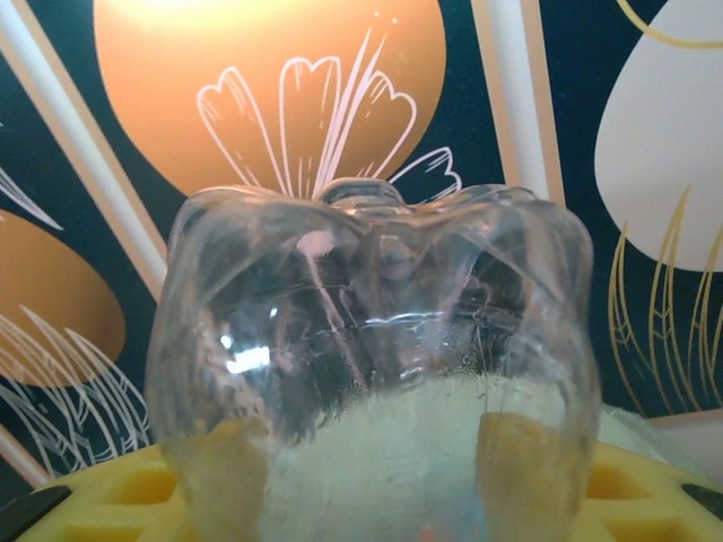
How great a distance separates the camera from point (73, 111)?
365 millimetres

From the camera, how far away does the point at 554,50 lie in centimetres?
31.1

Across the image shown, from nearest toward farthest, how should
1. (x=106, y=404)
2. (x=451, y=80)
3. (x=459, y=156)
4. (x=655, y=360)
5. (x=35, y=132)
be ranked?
(x=451, y=80) < (x=459, y=156) < (x=35, y=132) < (x=655, y=360) < (x=106, y=404)

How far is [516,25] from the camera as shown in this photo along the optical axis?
1.004 ft

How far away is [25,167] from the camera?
1.290ft

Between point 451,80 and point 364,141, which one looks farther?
point 364,141

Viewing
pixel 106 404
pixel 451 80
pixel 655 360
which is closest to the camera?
pixel 451 80

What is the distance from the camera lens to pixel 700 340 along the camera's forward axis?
0.41 meters

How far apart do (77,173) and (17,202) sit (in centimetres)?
7.5

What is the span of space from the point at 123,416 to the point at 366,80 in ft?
1.57

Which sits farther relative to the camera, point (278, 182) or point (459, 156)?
point (278, 182)

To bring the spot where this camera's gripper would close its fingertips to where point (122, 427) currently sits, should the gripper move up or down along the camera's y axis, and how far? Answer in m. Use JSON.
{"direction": "down", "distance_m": 0.154}

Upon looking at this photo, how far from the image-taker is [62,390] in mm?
527

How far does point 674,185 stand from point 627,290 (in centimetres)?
9.7

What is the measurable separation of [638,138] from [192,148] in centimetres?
35.2

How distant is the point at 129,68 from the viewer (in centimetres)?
34.5

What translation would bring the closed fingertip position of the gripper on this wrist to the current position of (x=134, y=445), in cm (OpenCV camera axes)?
(-29.0, 18.2, 47.0)

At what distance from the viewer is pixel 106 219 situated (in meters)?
0.41

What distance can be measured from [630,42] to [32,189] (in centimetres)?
50.2

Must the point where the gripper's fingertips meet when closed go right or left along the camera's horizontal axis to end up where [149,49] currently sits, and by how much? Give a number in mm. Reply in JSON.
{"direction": "left", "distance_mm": 163}

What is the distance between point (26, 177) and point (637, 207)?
1.731 feet

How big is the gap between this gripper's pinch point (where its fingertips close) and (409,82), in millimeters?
298

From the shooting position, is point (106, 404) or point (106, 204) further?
point (106, 404)

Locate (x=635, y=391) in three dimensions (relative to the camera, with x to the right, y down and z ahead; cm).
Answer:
(27.7, 11.7, 44.6)

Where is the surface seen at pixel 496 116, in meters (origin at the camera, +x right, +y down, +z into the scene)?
(0.102, -0.120, 0.336)

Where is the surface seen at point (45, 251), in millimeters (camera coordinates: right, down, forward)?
(-309, -24, 433)

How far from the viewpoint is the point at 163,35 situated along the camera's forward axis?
33.1cm
